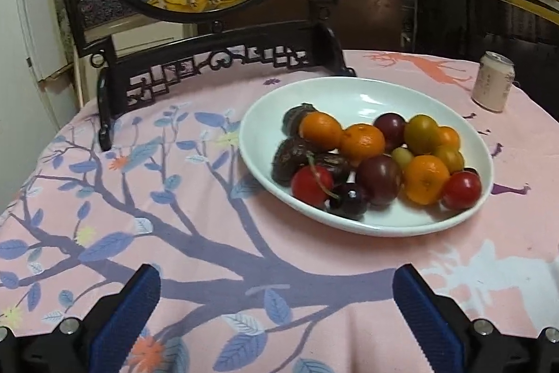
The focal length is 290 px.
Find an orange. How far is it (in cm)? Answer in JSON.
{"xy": [425, 176], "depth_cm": 20.2}
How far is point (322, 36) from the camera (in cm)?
42.2
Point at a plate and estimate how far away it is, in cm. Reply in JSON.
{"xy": [351, 100], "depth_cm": 34.8}
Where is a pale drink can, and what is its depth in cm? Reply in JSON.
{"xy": [495, 77], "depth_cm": 33.2}
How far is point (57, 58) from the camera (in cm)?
97.4
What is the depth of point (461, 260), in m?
0.186
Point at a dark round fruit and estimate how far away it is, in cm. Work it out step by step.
Pixel: (378, 174)
Opposite edges: (366, 159), (395, 199)
Apparent size = sqrt((395 - 366)^2 + (199 - 159)^2) = 49 px
Real size: about 3.8 cm
Distance from the camera = focal length * real size / apparent size = 290 * 3.8 / 49 = 22.5 cm
